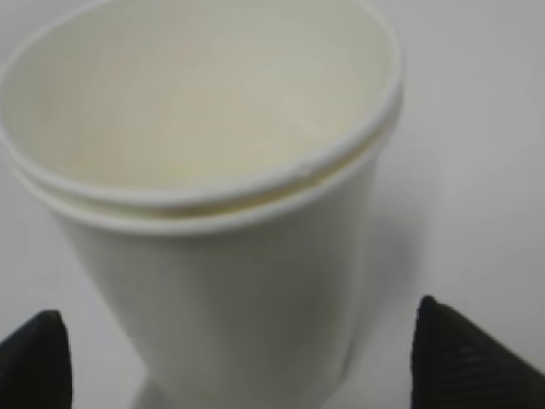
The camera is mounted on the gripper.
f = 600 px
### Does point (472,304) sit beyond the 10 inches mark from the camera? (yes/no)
No.

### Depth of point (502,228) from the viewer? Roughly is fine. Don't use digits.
Eight inches.

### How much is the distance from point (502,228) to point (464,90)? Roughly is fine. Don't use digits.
Three inches.

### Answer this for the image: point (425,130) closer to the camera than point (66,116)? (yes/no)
No.

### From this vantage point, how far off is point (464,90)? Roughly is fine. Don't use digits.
Ten inches.

